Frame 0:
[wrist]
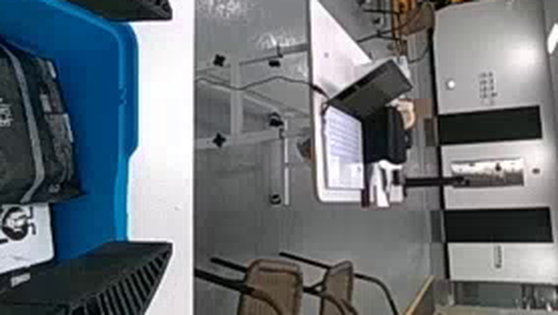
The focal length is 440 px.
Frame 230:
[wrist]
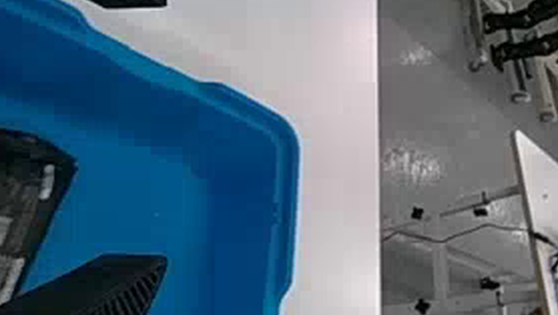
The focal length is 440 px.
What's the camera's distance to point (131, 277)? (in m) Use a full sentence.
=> Point (131, 277) is at a depth of 0.16 m.
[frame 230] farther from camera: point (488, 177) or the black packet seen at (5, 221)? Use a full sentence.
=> Between point (488, 177) and the black packet seen at (5, 221), the one lying at greater depth is point (488, 177).
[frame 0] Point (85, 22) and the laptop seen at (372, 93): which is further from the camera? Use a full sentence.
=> Of point (85, 22) and the laptop seen at (372, 93), the more remote from the camera is the laptop seen at (372, 93).
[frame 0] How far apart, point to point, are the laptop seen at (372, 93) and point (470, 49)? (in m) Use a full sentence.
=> As the crow flies, the laptop seen at (372, 93) to point (470, 49) is 7.70 m.
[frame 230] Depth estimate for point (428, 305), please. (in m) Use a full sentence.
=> Point (428, 305) is at a depth of 1.16 m.
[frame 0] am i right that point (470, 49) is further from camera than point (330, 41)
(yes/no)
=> Yes.
